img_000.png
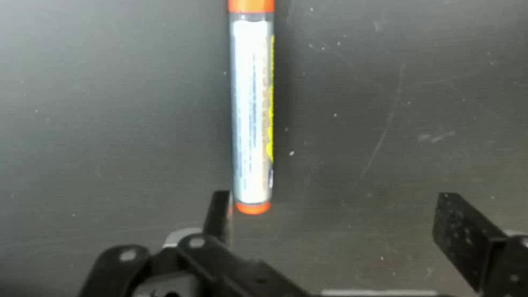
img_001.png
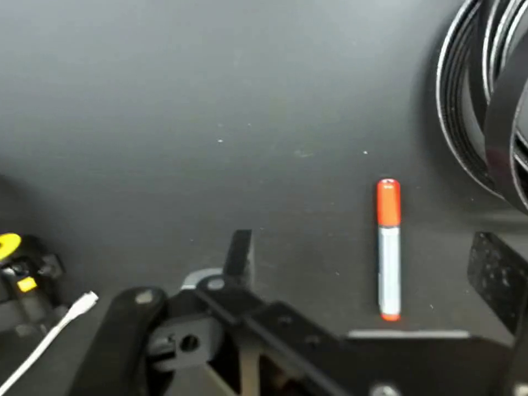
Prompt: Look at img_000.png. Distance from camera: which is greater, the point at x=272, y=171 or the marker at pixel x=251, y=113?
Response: The point at x=272, y=171

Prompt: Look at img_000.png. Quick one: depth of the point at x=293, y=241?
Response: 0.217m

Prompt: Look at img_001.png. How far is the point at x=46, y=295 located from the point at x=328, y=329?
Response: 0.263m

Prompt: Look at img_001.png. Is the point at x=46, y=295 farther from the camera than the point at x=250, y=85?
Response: Yes

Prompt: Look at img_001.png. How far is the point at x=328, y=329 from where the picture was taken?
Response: 0.384m

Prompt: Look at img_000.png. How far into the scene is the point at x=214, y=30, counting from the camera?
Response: 0.170m

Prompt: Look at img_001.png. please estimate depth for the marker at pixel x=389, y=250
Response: 0.338m

